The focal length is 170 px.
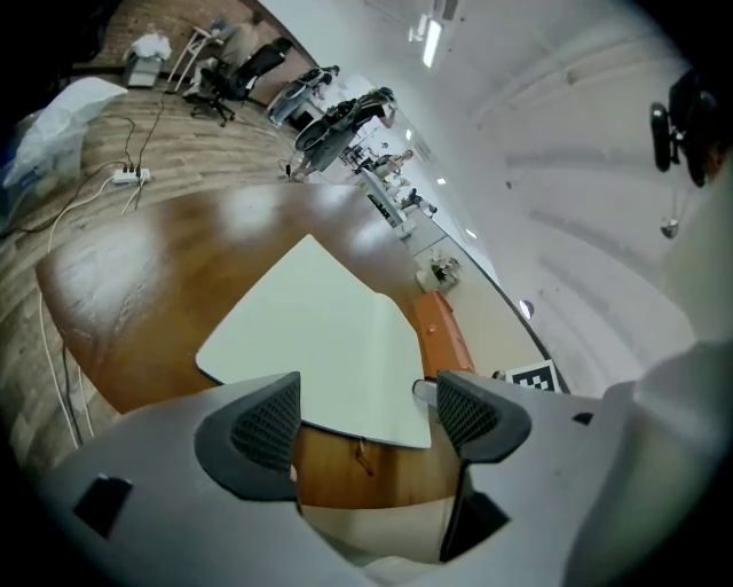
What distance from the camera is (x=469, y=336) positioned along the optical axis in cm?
49.5

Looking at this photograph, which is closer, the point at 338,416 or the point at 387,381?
the point at 338,416

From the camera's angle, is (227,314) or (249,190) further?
(249,190)

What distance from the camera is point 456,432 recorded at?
0.062m

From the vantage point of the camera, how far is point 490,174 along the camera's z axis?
308.9cm

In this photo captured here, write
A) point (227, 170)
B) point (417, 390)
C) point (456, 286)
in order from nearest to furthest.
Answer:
point (417, 390)
point (456, 286)
point (227, 170)

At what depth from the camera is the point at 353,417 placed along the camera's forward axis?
0.133 metres

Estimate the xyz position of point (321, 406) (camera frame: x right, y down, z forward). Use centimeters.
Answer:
(-3.9, 9.3, 11.9)

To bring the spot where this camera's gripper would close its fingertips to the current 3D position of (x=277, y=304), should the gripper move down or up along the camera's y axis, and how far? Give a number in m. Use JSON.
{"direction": "up", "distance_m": 0.040}

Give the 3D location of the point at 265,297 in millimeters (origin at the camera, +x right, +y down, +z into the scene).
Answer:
(-88, 7, 132)

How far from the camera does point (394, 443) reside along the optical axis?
151 millimetres

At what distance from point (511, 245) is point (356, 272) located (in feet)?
17.041

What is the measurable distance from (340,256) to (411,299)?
0.947 feet

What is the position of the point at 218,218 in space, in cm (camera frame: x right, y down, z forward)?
(-14.1, -6.6, 12.3)

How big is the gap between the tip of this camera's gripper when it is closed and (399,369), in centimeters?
13.3

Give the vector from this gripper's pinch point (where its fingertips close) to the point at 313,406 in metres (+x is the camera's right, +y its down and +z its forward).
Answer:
(-0.052, 0.037, 0.004)

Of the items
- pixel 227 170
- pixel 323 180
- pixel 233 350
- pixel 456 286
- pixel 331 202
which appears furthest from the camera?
pixel 323 180

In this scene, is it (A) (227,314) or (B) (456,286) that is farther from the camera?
(B) (456,286)

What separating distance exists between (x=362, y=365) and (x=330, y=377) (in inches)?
1.83

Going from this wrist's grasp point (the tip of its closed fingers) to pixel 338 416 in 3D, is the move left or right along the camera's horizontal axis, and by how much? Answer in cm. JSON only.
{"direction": "left", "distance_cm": 3.4}

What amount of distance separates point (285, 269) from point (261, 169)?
2053 millimetres

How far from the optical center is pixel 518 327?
39.7cm

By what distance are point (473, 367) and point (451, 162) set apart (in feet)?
15.622

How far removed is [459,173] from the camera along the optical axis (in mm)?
3458

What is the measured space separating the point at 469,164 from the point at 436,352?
15.495 feet

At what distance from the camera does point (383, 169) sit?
3.009 m

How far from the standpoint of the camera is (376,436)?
0.137 m
